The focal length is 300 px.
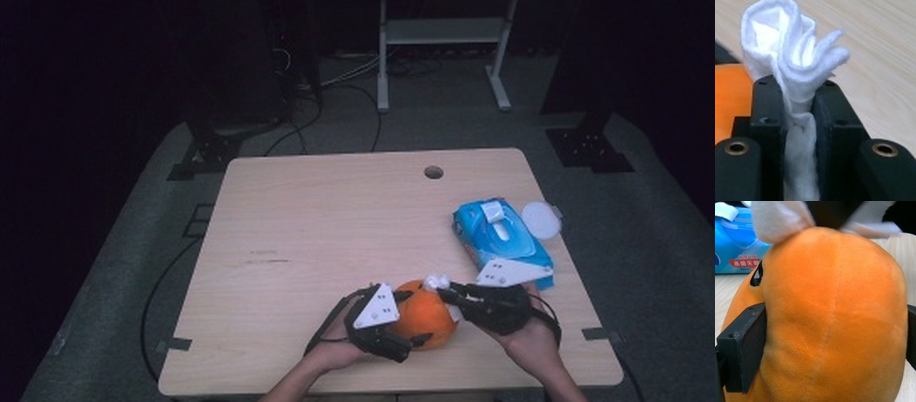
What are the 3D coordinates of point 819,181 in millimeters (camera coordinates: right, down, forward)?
(1, 22, 86)

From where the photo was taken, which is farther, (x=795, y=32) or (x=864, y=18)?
(x=864, y=18)

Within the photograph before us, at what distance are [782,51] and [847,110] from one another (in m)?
0.027

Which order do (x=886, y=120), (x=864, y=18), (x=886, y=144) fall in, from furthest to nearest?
(x=864, y=18), (x=886, y=120), (x=886, y=144)

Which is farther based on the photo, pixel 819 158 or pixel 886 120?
pixel 886 120

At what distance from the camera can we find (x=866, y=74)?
292 mm

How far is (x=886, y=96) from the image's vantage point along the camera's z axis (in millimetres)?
278

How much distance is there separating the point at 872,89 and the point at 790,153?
201mm

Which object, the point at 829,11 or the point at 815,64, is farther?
the point at 829,11

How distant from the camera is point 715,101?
105mm

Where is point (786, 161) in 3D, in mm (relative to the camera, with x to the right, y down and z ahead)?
(-9, 18, 89)

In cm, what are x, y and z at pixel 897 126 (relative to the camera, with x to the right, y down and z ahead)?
(6.4, 2.1, 26.1)

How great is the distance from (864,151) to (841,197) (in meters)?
0.018

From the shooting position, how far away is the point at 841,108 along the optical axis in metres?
0.084

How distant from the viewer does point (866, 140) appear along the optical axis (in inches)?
2.89

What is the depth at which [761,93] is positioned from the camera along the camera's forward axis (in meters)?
0.087

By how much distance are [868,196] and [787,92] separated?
3.8 centimetres

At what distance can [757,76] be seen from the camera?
10.5 centimetres

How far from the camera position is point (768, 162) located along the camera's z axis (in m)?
0.075

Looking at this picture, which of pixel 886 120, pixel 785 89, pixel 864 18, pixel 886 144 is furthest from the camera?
pixel 864 18

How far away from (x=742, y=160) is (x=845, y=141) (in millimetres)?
26

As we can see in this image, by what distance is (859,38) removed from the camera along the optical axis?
32.0cm

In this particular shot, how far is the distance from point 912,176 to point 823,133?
0.025 m
